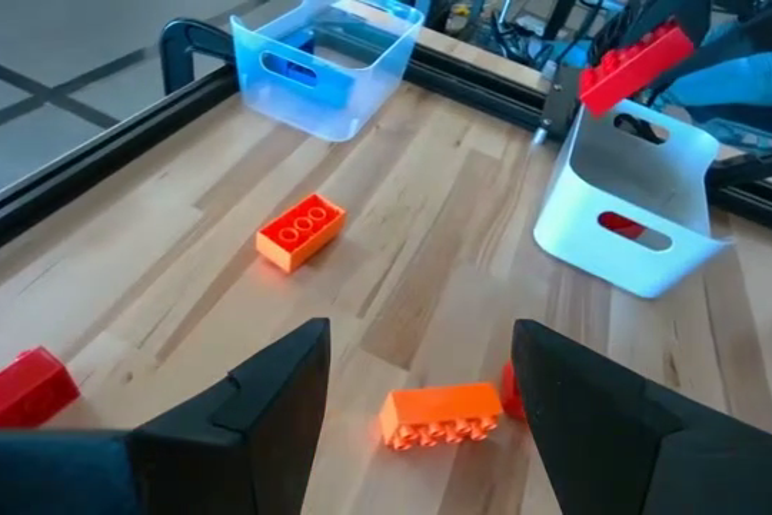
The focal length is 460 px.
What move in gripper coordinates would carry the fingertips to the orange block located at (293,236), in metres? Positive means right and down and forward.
(-0.079, 0.042, 0.225)
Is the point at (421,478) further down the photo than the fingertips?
Yep
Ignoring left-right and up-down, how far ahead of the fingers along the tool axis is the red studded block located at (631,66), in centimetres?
22.0
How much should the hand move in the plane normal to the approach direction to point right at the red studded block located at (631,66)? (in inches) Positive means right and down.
(5.6, -2.9)
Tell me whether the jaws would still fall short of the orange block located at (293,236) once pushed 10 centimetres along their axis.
Yep
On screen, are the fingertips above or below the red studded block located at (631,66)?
Below
